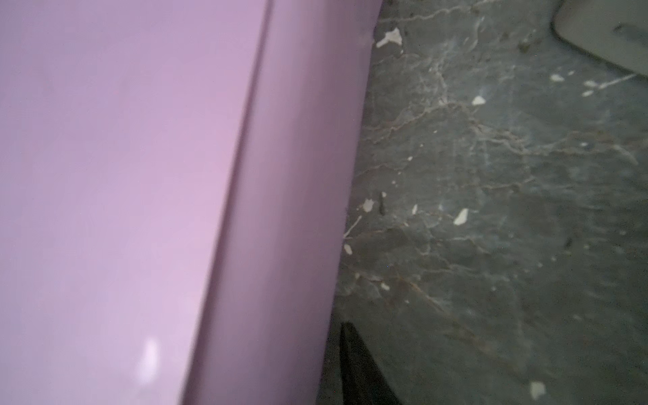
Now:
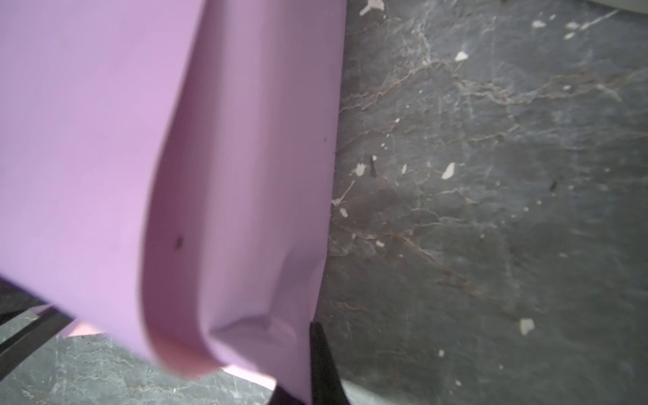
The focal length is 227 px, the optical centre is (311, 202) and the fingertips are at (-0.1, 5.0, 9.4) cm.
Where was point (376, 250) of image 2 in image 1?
[380, 293]
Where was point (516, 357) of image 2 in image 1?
out of view
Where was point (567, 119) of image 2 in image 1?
[583, 176]
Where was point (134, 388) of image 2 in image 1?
out of view
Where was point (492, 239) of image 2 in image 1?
[504, 293]
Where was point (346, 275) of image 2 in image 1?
[347, 317]
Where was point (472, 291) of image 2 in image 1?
[481, 347]
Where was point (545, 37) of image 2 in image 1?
[563, 92]
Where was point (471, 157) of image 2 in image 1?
[485, 205]
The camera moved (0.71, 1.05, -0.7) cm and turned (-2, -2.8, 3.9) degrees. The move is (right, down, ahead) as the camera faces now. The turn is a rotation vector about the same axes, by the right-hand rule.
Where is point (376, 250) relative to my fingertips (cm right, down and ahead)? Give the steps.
Match in image 1: (380, 293)
Lens distortion: small
Without the rotation = (380, 293) rotated by (2, 2.8, -3.9) degrees = (397, 280)
Disparity in y = 280 - 250 = 30 px
Pixels from centre = 280 - 202 = 78 px
Depth = (focal length * move down - pixels from centre * move ahead) / disparity = (227 * 1.05 - 78 * (-0.7)) / 30 = (238.35 - (-54.6)) / 30 = 292.95 / 30 = 9.8 cm
Right of the camera ~ 2.8 cm
Down from the camera ~ 1.9 cm
Offset = (right, down, depth) - fingertips = (2.8, 1.9, 9.8) - (-0.1, 5.0, 9.4) = (2.9, -3.1, 0.4) cm
Between the fingers? no
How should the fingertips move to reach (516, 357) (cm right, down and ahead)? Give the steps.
Match in image 1: out of view, so can't triangulate
Depth ~ 8.8 cm
Right of the camera ~ 8.0 cm
Down from the camera ~ 5.6 cm
Offset = (right, down, depth) - fingertips = (8.0, 5.6, 8.8) - (-0.1, 5.0, 9.4) = (8.1, 0.6, -0.6) cm
Between the fingers? no
